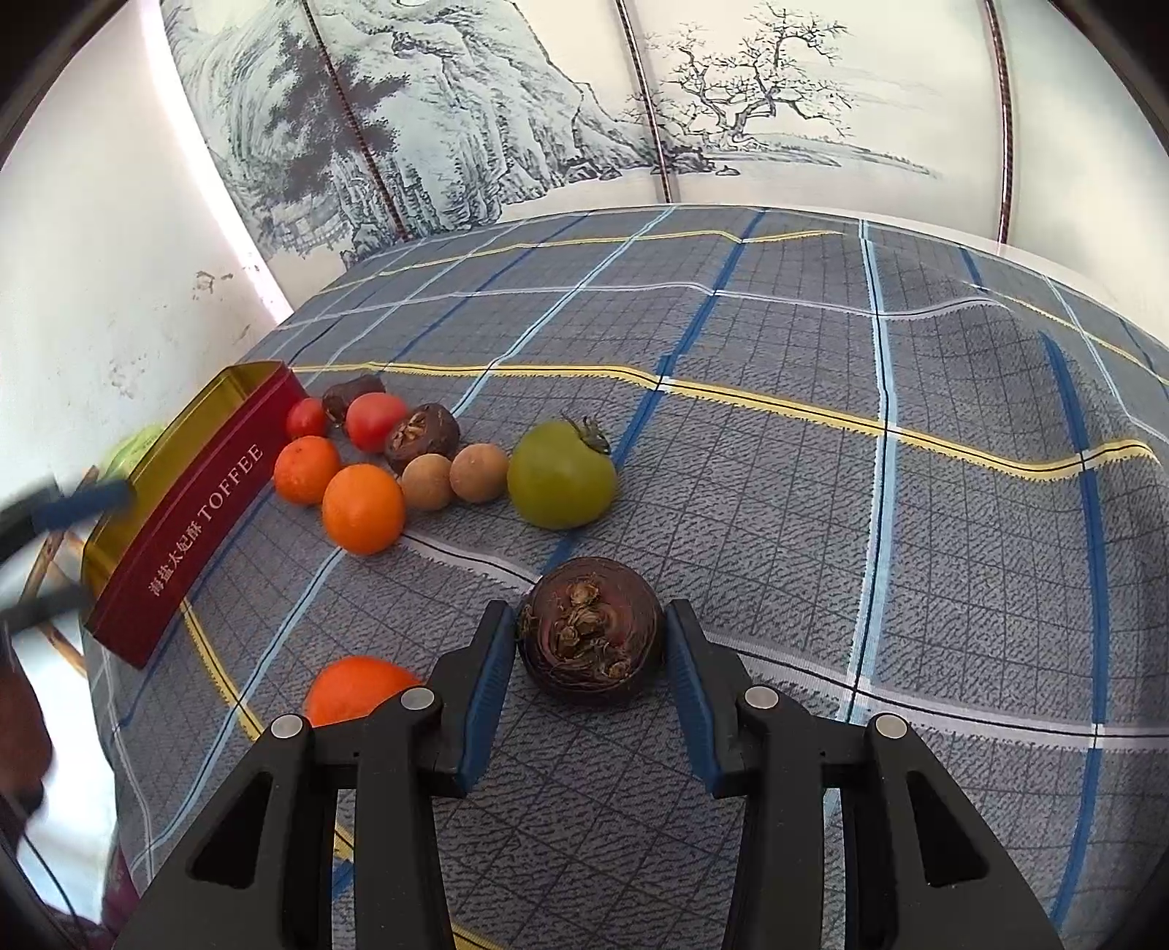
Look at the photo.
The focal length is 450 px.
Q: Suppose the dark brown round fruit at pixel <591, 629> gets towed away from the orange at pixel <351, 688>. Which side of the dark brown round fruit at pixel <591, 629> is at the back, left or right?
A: left
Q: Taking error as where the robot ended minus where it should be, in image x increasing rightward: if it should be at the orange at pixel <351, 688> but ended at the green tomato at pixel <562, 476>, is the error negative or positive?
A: positive
